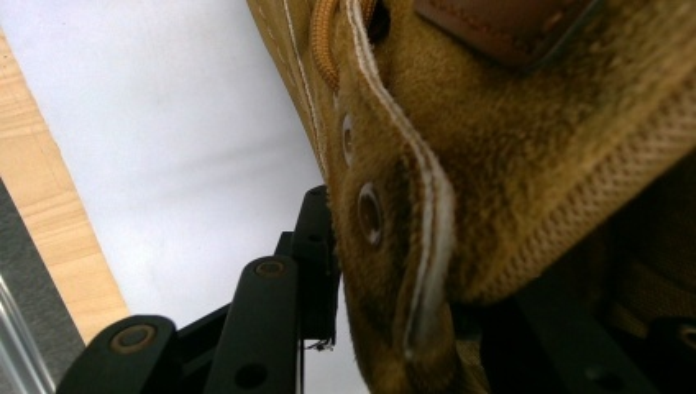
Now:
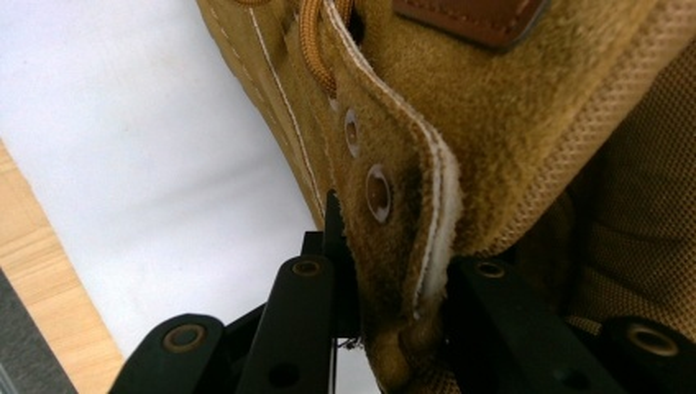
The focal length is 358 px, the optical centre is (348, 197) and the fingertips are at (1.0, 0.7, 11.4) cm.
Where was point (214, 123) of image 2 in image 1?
[244, 102]
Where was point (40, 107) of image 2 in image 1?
[74, 71]
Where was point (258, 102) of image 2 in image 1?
[290, 87]
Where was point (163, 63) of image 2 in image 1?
[201, 37]
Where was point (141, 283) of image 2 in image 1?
[160, 257]
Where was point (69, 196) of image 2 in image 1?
[96, 163]
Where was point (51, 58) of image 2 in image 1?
[90, 22]
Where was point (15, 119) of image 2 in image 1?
[51, 80]
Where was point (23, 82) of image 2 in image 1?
[60, 44]
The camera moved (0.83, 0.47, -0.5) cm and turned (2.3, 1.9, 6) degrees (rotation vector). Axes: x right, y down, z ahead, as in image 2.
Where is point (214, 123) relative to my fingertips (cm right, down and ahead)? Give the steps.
In image 1: (244, 102)
Lens distortion: small
With the camera's turn undone = (244, 102) rotated by (-2.3, -1.9, -6) degrees = (223, 128)
Parallax in x = 223 - 214 = 9 px, too small to triangulate
Depth ≈ 18.7 cm
Right of the camera = (x - centre x) · depth / focal length = (214 - 348) · 18.7 / 358 = -7.0 cm
Down from the camera = (y - centre y) · depth / focal length = (123 - 197) · 18.7 / 358 = -3.9 cm
Offset = (right, down, depth) - fingertips = (-7.0, -3.9, 18.7) - (1.0, 0.7, 11.4) = (-8.0, -4.6, 7.3) cm
If I closed now, would that point be between the fingertips? no
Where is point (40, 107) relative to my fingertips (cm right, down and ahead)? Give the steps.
In image 1: (74, 71)
Lens distortion: small
With the camera's turn undone = (74, 71) rotated by (-2.3, -1.9, -6) degrees = (47, 114)
Parallax in x = 47 - 40 = 7 px, too small to triangulate
Depth ≈ 17.7 cm
Right of the camera ≈ -15.4 cm
Down from the camera ≈ -4.5 cm
Offset = (right, down, depth) - fingertips = (-15.4, -4.5, 17.7) - (1.0, 0.7, 11.4) = (-16.4, -5.2, 6.3) cm
If I closed now, would that point be between the fingertips? no
